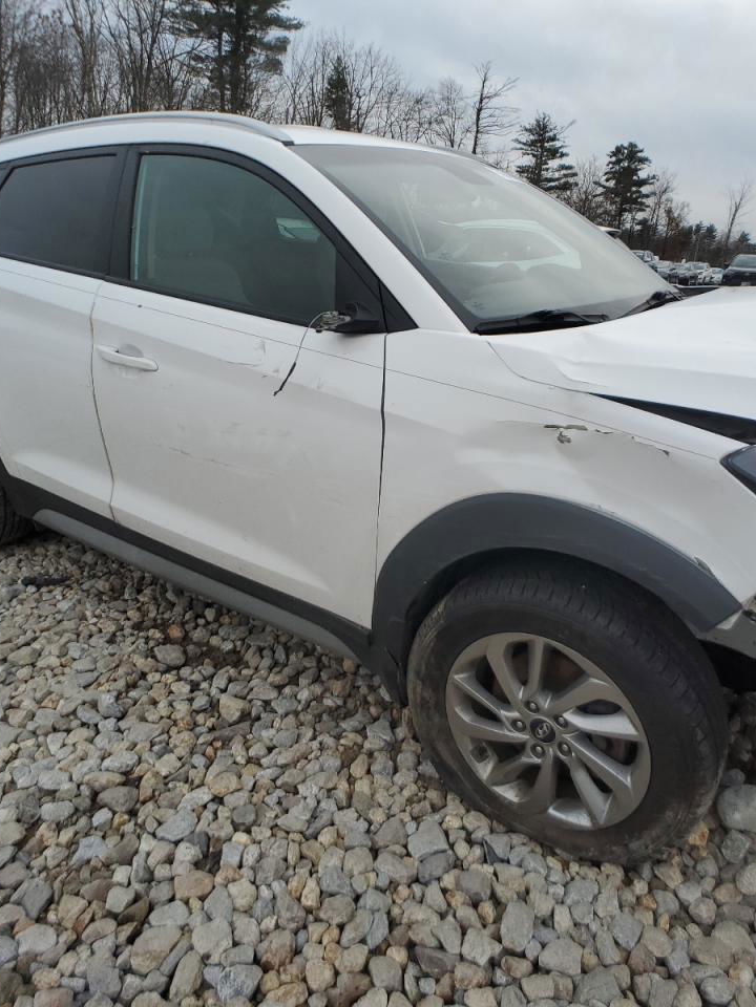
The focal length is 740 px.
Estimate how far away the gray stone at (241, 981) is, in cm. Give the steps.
Edges: (215, 983), (259, 983)
True size ≈ 10.0 cm
Size in pixels = 259 − 215 = 44 px
Depth = focal length × true size ÷ size in pixels = 740 × 10.0 ÷ 44 = 168.2 cm
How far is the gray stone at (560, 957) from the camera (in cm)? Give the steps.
Edges: (538, 957), (582, 957)
True size ≈ 10.3 cm
Size in pixels = 582 − 538 = 44 px
Depth = focal length × true size ÷ size in pixels = 740 × 10.3 ÷ 44 = 173.2 cm
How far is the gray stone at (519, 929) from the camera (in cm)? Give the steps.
Edges: (519, 900), (514, 952)
True size ≈ 12.7 cm
Size in pixels = √((519 − 514)² + (952 − 900)²) = 52 px
Depth = focal length × true size ÷ size in pixels = 740 × 12.7 ÷ 52 = 180.7 cm
